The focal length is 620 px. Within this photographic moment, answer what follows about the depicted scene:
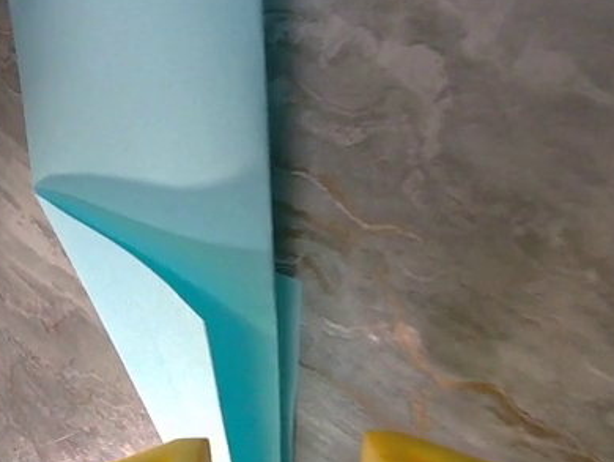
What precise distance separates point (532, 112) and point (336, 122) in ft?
0.109

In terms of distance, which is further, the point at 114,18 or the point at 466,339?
the point at 114,18

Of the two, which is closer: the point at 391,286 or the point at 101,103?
the point at 391,286

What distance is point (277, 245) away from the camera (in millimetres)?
120

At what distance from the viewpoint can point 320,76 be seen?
105 mm

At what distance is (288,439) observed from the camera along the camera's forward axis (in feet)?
0.430

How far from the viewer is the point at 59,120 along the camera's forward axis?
161mm

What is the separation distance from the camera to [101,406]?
0.601 ft

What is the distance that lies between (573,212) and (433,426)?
0.045 meters

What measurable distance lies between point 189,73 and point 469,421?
84 millimetres

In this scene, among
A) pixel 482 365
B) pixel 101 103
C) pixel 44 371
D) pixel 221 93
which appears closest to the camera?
pixel 482 365

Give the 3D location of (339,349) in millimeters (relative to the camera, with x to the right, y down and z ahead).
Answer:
(6, 22, 116)

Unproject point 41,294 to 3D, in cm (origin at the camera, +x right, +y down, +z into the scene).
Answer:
(-8.5, 2.0, 19.2)

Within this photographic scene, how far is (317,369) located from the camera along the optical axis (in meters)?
0.121

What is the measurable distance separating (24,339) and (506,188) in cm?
18.0

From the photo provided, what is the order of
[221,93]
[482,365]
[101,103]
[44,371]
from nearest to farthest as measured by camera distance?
[482,365]
[221,93]
[101,103]
[44,371]

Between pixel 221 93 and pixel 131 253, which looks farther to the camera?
pixel 131 253

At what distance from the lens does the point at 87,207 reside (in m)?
0.163

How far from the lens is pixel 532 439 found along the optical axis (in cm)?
9.5

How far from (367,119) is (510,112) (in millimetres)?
24

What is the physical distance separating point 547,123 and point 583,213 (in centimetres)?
1.3

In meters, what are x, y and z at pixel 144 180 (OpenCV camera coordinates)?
(-0.038, -0.012, 0.143)

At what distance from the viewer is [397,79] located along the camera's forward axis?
3.78 inches
